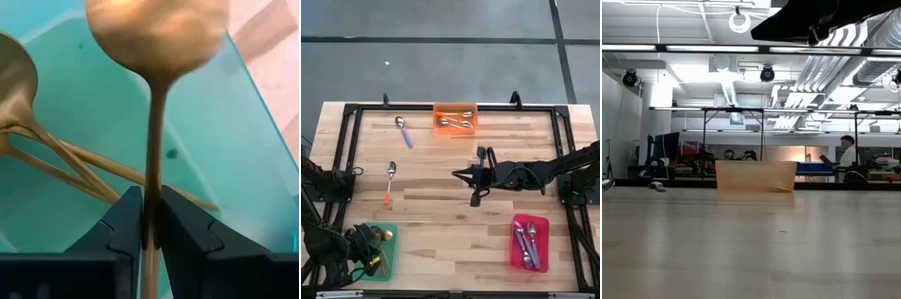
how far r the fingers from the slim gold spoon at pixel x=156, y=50 Something like 5.8 cm.
